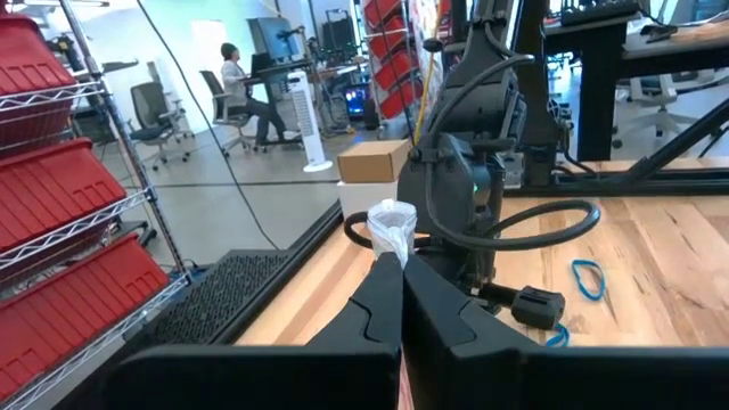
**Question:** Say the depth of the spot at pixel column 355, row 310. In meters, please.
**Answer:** 0.070 meters.

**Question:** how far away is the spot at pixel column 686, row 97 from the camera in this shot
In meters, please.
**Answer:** 2.660 meters.

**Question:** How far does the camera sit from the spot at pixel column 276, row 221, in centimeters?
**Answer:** 278.0 centimeters.

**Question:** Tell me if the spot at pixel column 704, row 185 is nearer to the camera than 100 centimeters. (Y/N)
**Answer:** Y.

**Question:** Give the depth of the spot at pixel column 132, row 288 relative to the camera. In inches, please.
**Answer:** 46.5 inches.

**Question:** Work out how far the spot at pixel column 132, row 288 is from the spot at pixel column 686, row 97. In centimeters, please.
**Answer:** 358.0 centimeters.

